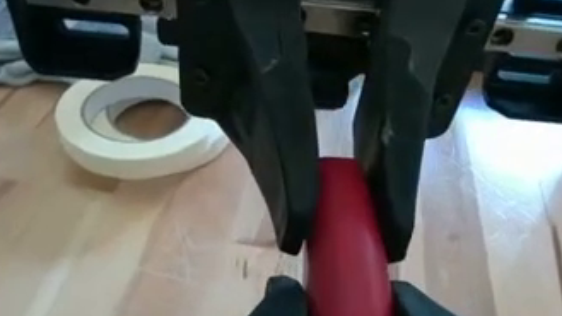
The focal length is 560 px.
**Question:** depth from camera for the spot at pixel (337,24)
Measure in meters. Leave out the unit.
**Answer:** 0.164

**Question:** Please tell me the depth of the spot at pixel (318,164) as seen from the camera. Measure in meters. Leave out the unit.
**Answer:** 0.113

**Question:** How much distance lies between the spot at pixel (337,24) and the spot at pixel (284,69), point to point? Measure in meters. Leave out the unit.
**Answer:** 0.046

